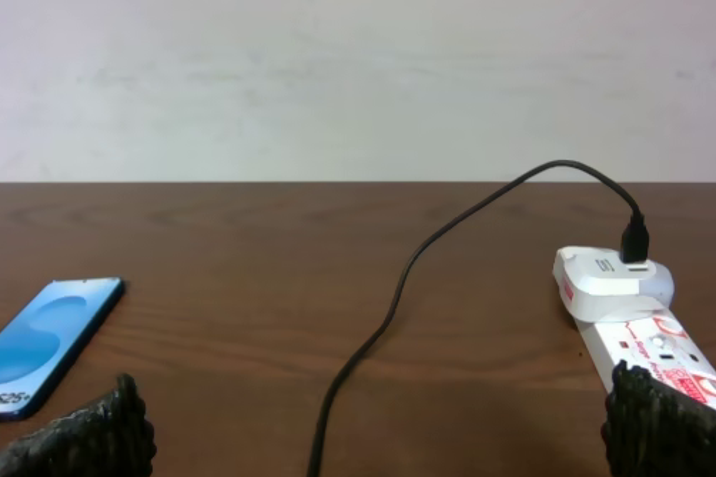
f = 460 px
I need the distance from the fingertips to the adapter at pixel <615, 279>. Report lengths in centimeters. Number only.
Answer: 27.5
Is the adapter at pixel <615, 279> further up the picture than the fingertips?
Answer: yes
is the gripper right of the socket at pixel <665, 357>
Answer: no
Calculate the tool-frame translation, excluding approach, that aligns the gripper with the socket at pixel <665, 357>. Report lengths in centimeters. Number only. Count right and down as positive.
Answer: (18.6, 10.7)
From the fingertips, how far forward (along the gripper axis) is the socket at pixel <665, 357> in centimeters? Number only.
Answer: 16.5
